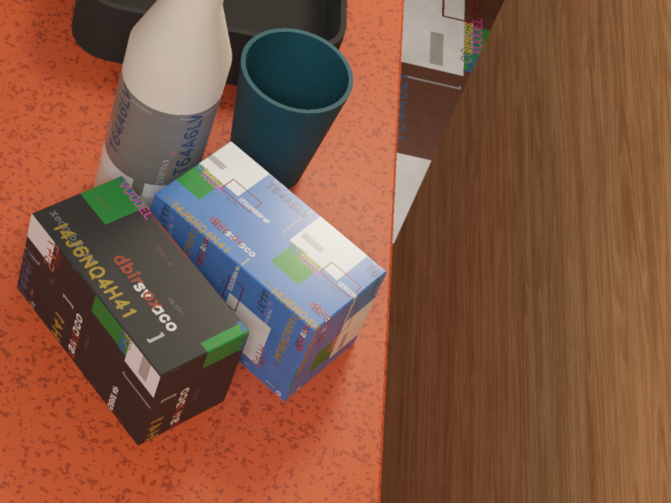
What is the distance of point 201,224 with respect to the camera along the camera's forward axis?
3.357 ft

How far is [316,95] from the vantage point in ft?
3.75

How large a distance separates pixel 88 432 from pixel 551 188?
15.34 inches

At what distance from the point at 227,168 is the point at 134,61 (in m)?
0.09

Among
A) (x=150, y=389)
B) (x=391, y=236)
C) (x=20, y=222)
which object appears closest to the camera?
(x=150, y=389)

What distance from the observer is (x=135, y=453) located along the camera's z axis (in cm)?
100.5

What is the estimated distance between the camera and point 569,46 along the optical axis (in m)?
1.25

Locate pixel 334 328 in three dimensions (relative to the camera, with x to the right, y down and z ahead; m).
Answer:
(-0.001, 0.044, 1.028)

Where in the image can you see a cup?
(291, 83)

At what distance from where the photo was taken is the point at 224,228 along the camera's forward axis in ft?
3.37

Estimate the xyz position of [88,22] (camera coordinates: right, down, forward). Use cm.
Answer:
(-16.2, -15.1, 116.8)

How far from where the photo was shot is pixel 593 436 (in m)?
1.03

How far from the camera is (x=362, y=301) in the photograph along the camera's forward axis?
103.9 cm

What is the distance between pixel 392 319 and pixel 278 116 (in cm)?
60.5

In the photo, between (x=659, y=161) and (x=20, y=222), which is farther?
(x=20, y=222)

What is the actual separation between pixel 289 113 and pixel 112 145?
0.11 meters

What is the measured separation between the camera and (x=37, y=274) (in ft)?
3.36

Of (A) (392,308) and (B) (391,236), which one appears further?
(A) (392,308)
